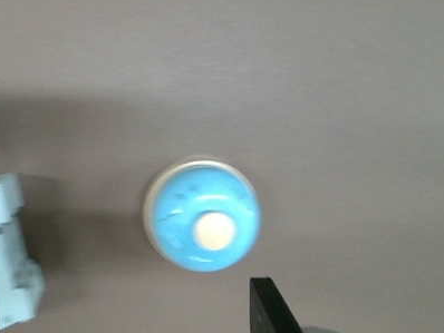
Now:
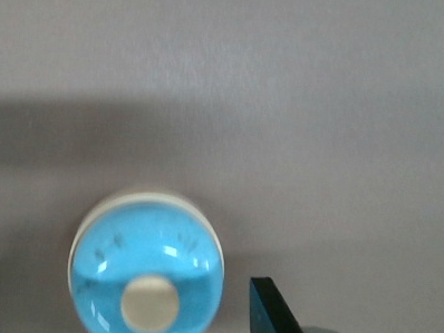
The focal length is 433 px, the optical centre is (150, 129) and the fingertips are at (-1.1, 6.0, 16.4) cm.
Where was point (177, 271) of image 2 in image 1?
[233, 211]
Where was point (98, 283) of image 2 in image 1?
[177, 215]
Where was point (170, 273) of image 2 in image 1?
[228, 212]
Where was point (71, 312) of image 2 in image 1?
[142, 241]
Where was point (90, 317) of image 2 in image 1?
[166, 239]
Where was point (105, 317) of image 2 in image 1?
[179, 238]
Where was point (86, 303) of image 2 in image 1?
[165, 228]
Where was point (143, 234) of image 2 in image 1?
[209, 185]
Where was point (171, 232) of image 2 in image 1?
[228, 186]
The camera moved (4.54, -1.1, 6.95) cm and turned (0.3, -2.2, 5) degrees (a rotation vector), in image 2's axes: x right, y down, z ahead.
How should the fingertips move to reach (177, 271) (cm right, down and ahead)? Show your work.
Same point in image 1: (233, 211)
Lens distortion: small
Without the rotation = (233, 211) rotated by (-0.3, 2.2, -5) degrees = (257, 206)
Shift in x = 257 − 177 = 80 px
Pixels from centre = 257 − 150 = 107 px
Depth = (focal length × move right − pixels from centre × move ahead) / shift = (433 × 4.54 − 107 × 6.95) / 80 = (1965.82 − 743.65) / 80 = 1222.17 / 80 = 15.3 cm
Right of the camera = (x − centre x) × depth / focal length = (177 − 150) × 15.3 / 433 = 1.0 cm
Down from the camera = (y − centre y) × depth / focal length = (271 − 129) × 15.3 / 433 = 5.0 cm
From the fingertips = (right, down, depth) − fingertips = (1.0, 5.0, 15.3) − (-1.1, 6.0, 16.4) = (2.1, -1.0, -1.1) cm
Is that point where the fingertips would close? maybe
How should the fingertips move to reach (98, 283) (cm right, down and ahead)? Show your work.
Same point in image 1: (177, 215)
Lens distortion: small
Without the rotation = (177, 215) rotated by (-0.3, 2.2, -5) degrees = (201, 214)
Shift in x = 201 − 98 = 103 px
Pixels from centre = 201 − 150 = 51 px
Depth = (focal length × move right − pixels from centre × move ahead) / shift = (433 × 4.54 − 51 × 6.95) / 103 = (1965.82 − 354.45) / 103 = 1611.37 / 103 = 15.6 cm
Right of the camera = (x − centre x) × depth / focal length = (98 − 150) × 15.6 / 433 = -1.9 cm
Down from the camera = (y − centre y) × depth / focal length = (283 − 129) × 15.6 / 433 = 5.5 cm
From the fingertips = (right, down, depth) − fingertips = (-1.9, 5.5, 15.6) − (-1.1, 6.0, 16.4) = (-0.8, -0.5, -0.8) cm
Is that point where the fingertips would close? yes
